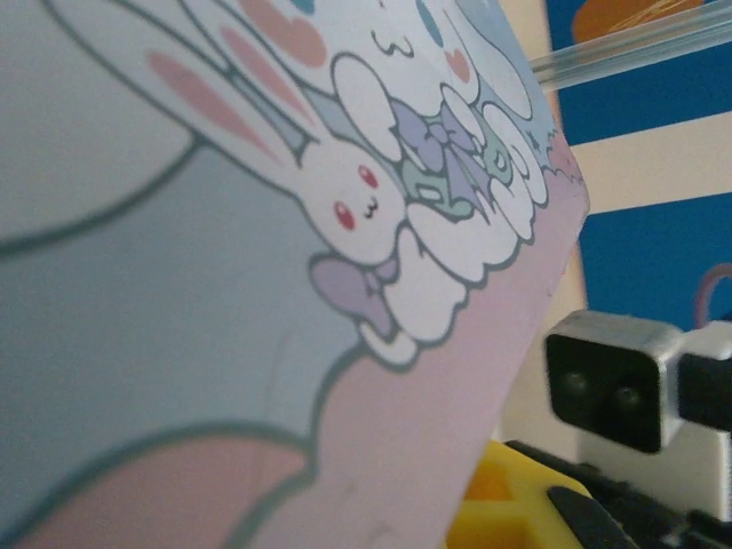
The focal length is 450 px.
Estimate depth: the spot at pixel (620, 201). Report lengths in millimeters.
640
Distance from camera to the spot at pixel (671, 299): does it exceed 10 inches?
yes
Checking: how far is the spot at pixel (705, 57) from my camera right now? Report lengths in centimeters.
62.0
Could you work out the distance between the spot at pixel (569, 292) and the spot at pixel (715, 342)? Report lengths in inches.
20.5
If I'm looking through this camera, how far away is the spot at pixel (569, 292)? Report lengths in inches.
25.5
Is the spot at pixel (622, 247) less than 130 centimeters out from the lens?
yes
